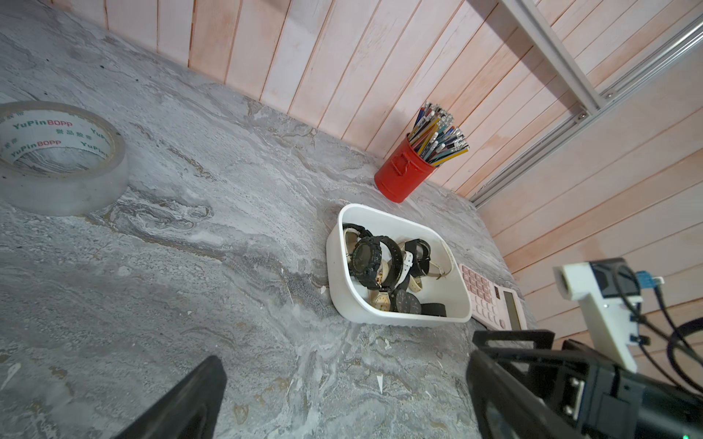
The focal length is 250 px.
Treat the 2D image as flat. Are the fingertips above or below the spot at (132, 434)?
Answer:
In the 2D image, the fingertips are above the spot at (132, 434).
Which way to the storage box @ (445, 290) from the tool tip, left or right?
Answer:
Right, that's it.
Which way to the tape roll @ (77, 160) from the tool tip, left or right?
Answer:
Left, that's it.
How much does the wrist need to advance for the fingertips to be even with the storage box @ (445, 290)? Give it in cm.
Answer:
Approx. 27.2 cm.
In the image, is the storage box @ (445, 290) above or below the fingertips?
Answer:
In the image, the storage box @ (445, 290) is above the fingertips.
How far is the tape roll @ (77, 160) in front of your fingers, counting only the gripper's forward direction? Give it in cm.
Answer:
20.5 cm ahead.
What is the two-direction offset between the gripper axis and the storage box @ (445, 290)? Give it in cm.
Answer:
Move the gripper 17.4 cm to the right and 20.2 cm down.
